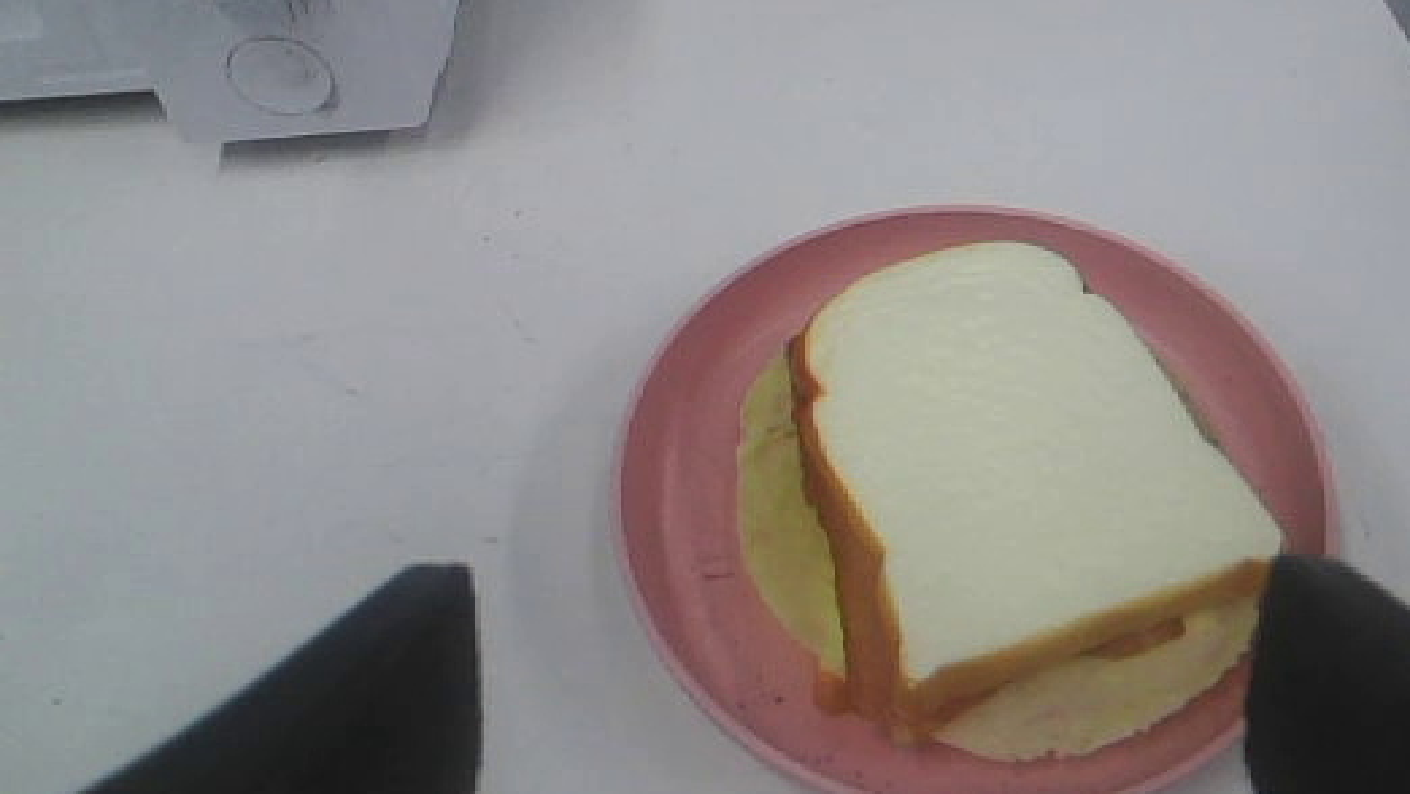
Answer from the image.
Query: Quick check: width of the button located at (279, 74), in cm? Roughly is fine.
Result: 4
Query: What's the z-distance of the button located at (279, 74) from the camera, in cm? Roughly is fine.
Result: 50
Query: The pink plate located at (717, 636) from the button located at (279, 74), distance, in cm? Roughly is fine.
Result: 27
